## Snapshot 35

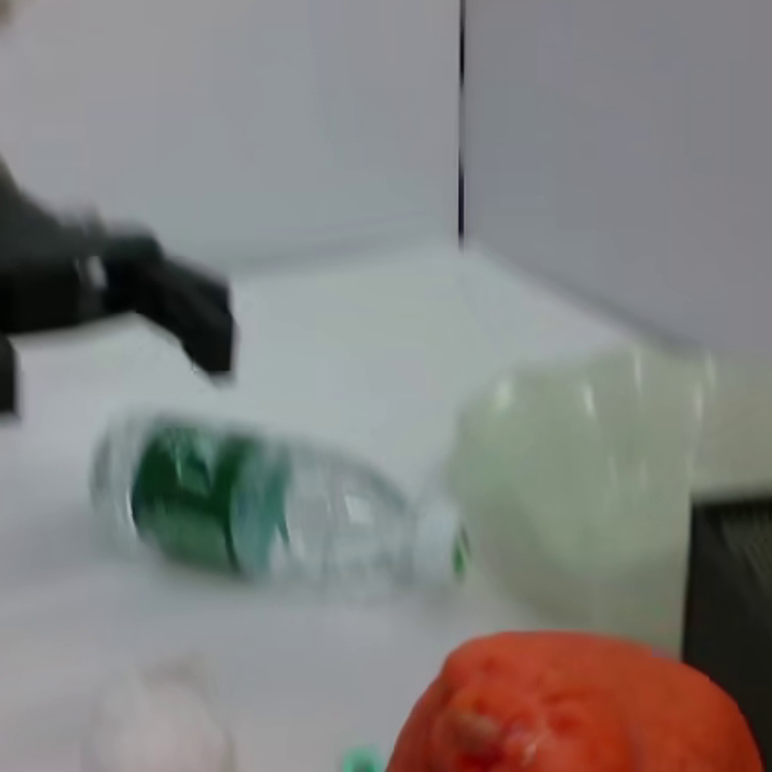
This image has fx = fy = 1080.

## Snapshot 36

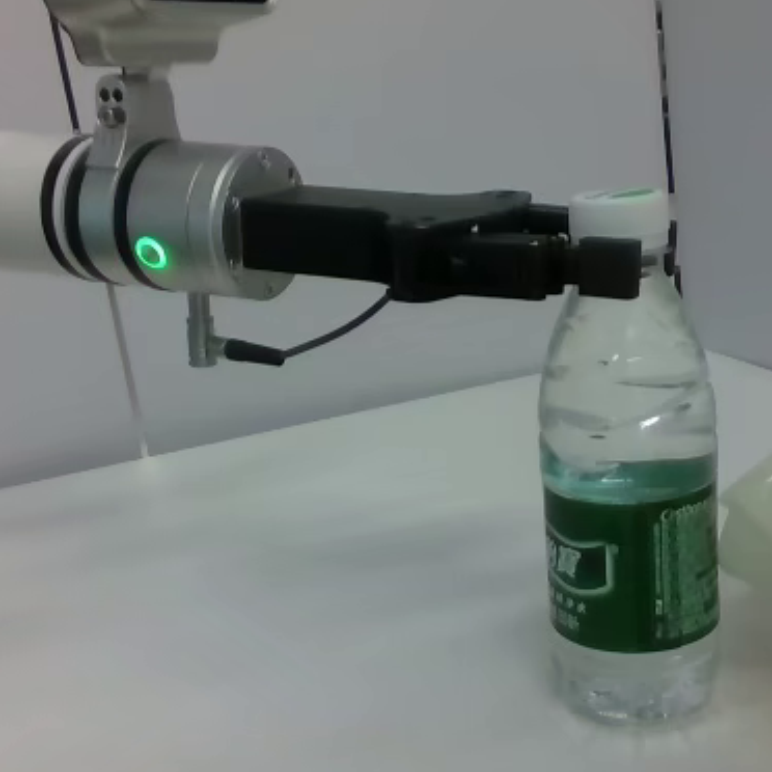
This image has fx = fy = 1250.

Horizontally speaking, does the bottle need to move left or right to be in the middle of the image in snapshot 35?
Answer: right
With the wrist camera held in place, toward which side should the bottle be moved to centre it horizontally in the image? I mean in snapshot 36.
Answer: left
